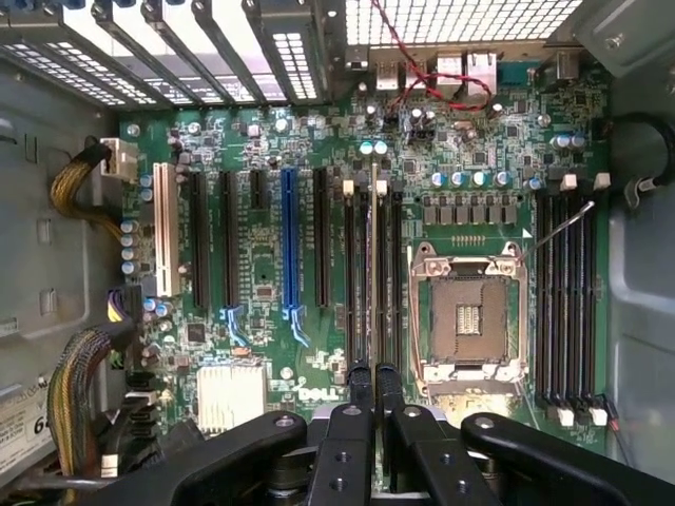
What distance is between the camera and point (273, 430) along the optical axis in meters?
0.097

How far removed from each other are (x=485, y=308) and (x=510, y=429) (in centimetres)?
18.2

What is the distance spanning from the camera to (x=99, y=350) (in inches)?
8.16

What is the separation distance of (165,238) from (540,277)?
0.244 meters

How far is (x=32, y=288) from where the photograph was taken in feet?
0.695

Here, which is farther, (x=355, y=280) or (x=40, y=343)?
(x=355, y=280)

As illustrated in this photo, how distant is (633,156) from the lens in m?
0.245

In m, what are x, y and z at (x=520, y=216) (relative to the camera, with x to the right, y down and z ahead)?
(0.120, -0.027, 0.270)

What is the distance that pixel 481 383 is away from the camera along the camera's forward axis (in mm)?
269

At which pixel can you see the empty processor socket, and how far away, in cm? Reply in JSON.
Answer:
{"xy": [469, 316], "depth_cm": 27.3}

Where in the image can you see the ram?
(374, 274)

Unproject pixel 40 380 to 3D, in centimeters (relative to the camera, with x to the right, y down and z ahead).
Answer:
(-15.6, 6.4, 21.6)

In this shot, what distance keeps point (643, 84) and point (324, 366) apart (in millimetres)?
254

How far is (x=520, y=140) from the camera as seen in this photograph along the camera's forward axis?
0.881ft

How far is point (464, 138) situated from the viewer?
26.6 centimetres

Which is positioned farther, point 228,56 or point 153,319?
point 153,319

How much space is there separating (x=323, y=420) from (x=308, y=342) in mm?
168

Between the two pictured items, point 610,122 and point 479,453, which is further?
point 610,122

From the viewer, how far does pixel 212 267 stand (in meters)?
0.279
